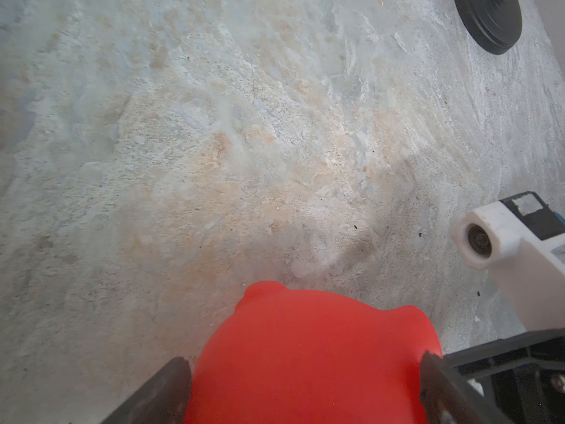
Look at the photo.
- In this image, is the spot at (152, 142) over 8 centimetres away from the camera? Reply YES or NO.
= YES.
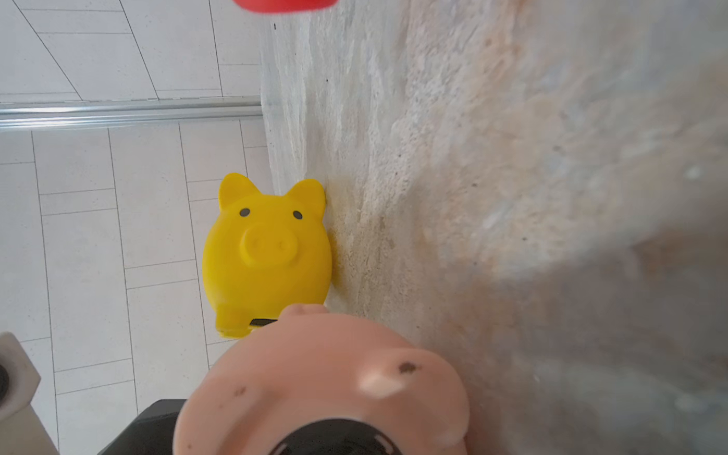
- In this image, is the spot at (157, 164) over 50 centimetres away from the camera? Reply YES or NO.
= YES.
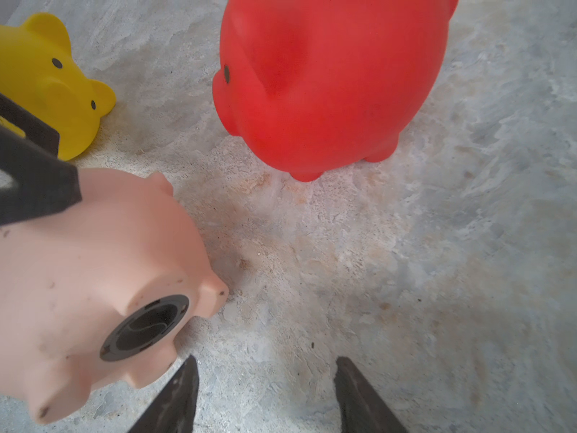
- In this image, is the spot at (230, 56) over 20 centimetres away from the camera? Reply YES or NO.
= NO.
